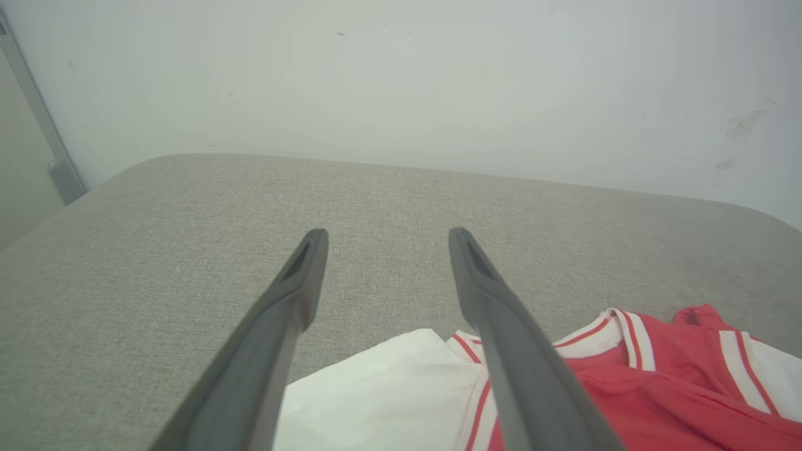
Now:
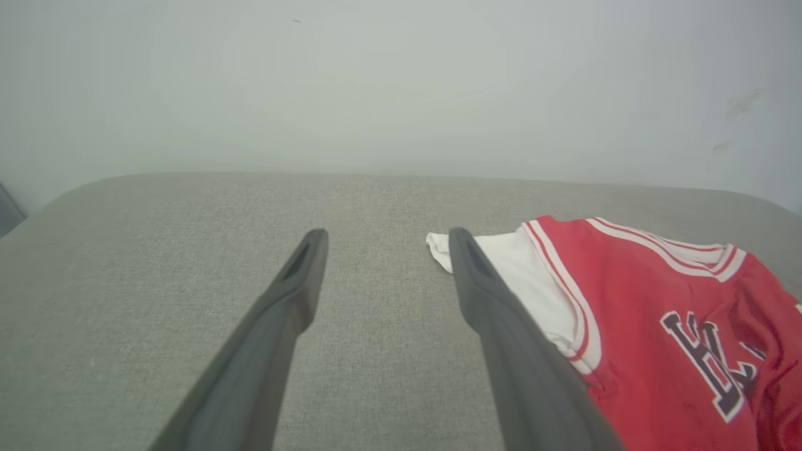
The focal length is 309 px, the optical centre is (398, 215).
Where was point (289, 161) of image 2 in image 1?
[310, 170]
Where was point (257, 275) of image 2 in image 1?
[286, 244]
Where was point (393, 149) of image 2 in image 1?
[403, 164]
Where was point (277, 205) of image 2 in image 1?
[303, 197]
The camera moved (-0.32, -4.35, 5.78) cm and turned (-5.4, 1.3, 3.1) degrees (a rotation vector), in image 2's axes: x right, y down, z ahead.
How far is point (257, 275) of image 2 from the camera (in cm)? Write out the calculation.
In image 1: (286, 244)
Lens distortion: small
Without the rotation = (286, 244) rotated by (5.4, -1.3, -3.1) degrees = (280, 221)
Disparity in y = 221 - 275 = -54 px
Pixels from centre = 221 - 215 = 6 px
Depth = (focal length * move down - pixels from centre * move ahead) / disparity = (309 * (-4.35) - 6 * 5.78) / (-54) = (-1344.15 - 34.68) / (-54) = -1378.83 / (-54) = 25.5 cm
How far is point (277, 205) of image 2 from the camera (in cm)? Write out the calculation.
In image 1: (303, 197)
Lens distortion: small
Without the rotation = (303, 197) rotated by (5.4, -1.3, -3.1) degrees = (293, 173)
Disparity in y = 173 - 205 = -32 px
Pixels from centre = 173 - 215 = -42 px
Depth = (focal length * move down - pixels from centre * move ahead) / disparity = (309 * (-4.35) - (-42) * 5.78) / (-32) = (-1344.15 - (-242.76)) / (-32) = -1101.39 / (-32) = 34.4 cm
